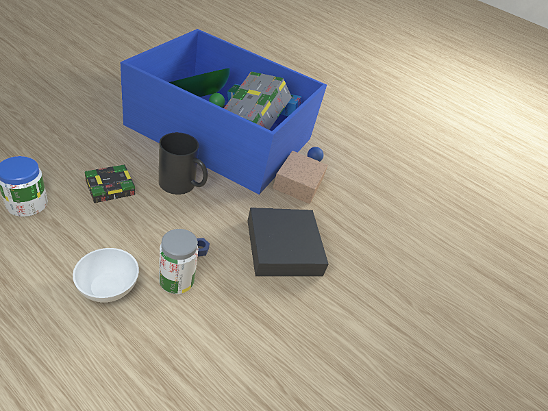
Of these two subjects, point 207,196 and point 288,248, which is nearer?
point 288,248

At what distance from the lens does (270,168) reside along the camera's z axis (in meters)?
0.98

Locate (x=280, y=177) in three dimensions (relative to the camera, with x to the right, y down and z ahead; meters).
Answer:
(0.015, -0.064, 0.988)

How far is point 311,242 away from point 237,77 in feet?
1.89

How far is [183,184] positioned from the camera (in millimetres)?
923

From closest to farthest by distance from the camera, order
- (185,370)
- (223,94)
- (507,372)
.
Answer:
1. (185,370)
2. (507,372)
3. (223,94)

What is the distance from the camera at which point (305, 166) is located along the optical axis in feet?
3.36

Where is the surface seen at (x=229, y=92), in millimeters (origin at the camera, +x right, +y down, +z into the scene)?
(-117, -299, 1131)

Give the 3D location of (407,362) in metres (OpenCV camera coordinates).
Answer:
(0.235, 0.278, 0.752)

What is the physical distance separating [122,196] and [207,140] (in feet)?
0.73

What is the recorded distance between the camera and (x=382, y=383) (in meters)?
0.71

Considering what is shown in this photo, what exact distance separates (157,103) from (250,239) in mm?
390

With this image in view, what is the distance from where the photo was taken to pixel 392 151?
4.077 ft

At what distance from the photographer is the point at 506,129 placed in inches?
59.01

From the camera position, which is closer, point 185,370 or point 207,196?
point 185,370

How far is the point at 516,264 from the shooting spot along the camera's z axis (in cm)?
99.8

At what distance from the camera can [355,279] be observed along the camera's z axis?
2.840 feet

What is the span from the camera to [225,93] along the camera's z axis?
1242 mm

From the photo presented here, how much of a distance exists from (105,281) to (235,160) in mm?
385

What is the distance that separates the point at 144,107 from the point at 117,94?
21.6 centimetres

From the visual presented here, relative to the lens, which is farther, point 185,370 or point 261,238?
point 261,238

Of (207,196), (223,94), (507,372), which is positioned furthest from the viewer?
(223,94)

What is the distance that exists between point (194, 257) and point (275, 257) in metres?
0.17
